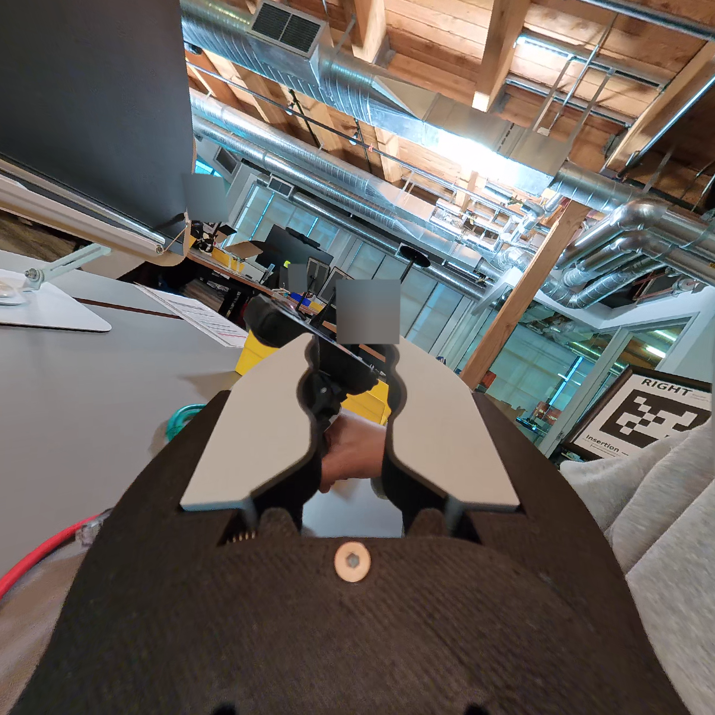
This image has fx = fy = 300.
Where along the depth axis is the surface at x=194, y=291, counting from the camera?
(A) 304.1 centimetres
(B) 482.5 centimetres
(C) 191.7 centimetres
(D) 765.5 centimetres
(B)
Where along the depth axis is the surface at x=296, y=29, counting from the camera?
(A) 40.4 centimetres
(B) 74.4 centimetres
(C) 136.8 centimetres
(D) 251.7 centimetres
(D)
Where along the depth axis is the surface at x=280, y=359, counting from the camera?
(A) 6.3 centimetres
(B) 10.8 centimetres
(B)
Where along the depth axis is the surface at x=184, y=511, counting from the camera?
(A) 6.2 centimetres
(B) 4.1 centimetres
(A)
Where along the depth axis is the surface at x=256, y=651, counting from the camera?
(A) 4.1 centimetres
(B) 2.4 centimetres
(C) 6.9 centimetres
(A)
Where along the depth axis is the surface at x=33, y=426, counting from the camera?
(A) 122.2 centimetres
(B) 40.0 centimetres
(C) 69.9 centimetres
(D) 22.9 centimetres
(D)
